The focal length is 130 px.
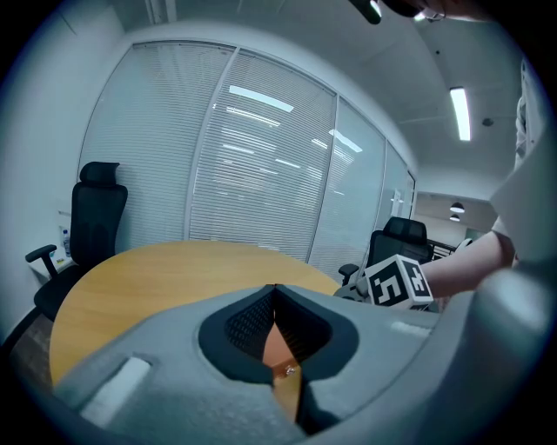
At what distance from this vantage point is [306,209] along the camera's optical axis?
1174 millimetres

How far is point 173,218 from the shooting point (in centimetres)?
80.3

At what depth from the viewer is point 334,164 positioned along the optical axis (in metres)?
1.20

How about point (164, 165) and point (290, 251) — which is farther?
point (290, 251)

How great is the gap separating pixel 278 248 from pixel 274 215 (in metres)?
0.30

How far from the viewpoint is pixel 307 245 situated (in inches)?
49.56

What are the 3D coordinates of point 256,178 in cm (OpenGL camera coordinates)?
(-15.8, 31.6, -96.0)

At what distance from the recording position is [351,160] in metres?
1.27

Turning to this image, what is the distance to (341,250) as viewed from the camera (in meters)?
1.46

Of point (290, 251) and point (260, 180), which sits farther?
point (290, 251)

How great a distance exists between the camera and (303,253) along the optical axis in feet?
4.13

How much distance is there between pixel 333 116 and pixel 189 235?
1.73 m

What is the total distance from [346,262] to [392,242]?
0.76 metres

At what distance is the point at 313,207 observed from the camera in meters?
1.20

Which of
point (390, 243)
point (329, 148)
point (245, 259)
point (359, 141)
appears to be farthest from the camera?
point (359, 141)

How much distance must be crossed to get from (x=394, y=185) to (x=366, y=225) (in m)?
1.07

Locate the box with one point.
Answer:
(279, 348)

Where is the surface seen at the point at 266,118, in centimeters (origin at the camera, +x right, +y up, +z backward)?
(-8.3, 80.6, -88.6)
